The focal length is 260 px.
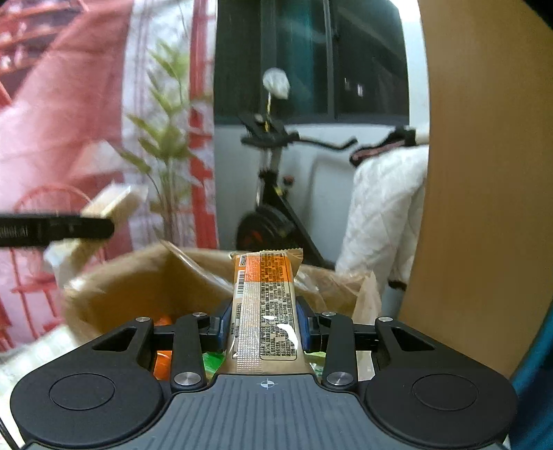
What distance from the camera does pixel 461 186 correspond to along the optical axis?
36.2cm

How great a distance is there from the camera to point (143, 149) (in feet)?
2.859

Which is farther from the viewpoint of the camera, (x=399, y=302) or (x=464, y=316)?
(x=399, y=302)

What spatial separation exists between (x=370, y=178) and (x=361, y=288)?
1.705ft

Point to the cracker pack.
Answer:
[113, 204]

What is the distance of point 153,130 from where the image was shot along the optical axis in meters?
0.877

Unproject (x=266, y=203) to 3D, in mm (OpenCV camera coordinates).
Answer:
(-50, -105, 1292)

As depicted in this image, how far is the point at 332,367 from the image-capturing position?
0.061 metres

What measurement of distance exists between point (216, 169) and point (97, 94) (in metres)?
0.887

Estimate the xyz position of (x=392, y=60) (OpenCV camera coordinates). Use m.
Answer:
(0.594, -0.851, 1.029)

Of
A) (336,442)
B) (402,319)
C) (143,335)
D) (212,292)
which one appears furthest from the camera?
(402,319)

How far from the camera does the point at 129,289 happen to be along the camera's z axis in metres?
0.285

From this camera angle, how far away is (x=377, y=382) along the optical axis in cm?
5.1

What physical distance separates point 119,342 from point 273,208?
1185 mm

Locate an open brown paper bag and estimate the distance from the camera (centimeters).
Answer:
(138,288), 30.2 centimeters

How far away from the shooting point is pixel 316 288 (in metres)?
0.288

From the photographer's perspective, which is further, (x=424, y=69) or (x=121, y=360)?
(x=424, y=69)

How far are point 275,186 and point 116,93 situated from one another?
2.714 feet

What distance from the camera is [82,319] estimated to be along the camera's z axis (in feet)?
0.658
